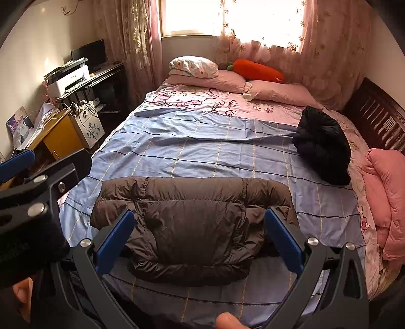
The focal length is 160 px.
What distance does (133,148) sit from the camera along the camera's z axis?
2.157 ft

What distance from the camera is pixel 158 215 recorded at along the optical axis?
0.341 m

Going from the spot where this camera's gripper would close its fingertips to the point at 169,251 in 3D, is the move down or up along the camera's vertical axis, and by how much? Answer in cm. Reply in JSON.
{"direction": "down", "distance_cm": 15.3}

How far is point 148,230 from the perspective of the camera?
330mm

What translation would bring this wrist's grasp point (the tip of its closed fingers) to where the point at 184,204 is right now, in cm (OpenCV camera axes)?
(-4.1, 5.8, 23.1)

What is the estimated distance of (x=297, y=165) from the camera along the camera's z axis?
0.620 metres

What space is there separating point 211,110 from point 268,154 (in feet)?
1.445

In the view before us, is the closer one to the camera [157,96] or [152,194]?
[152,194]

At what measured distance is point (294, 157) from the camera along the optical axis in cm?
65.1

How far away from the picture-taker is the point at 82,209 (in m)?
0.444

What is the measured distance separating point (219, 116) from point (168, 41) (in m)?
1.117

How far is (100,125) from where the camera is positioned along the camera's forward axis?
1.375 metres

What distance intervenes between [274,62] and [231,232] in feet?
4.935

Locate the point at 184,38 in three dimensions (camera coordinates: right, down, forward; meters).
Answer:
(-0.160, -1.232, 1.147)

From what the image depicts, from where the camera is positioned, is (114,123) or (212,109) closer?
(212,109)

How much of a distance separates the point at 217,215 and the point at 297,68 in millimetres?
1545

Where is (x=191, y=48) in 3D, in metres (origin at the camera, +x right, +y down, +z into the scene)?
(-0.091, -1.144, 1.209)

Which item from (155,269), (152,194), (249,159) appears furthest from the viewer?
(249,159)

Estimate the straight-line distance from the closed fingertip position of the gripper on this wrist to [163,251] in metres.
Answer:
0.241

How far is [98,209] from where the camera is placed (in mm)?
345

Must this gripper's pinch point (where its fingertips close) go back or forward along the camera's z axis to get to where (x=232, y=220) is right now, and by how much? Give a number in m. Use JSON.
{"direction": "forward", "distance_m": 0.209}

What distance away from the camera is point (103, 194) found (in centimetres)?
38.6

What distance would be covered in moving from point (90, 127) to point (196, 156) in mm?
1285

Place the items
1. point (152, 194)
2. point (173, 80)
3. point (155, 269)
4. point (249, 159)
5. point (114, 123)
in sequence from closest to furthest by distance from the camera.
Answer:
1. point (155, 269)
2. point (152, 194)
3. point (249, 159)
4. point (173, 80)
5. point (114, 123)

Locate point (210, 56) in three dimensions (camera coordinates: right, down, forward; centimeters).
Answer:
(9.7, -104.8, 123.9)

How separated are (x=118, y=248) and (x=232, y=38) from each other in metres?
1.565

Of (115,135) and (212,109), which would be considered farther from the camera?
(212,109)
